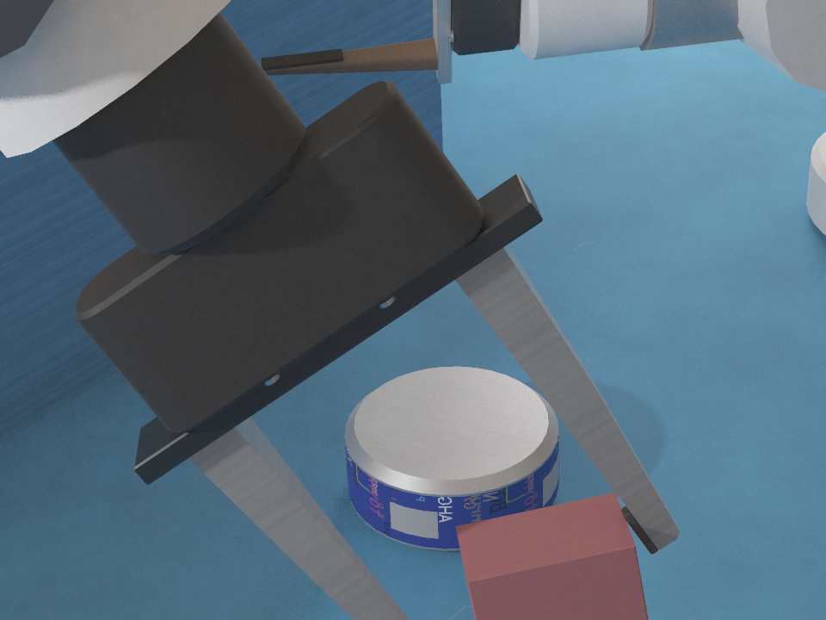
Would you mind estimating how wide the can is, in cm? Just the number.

8.3

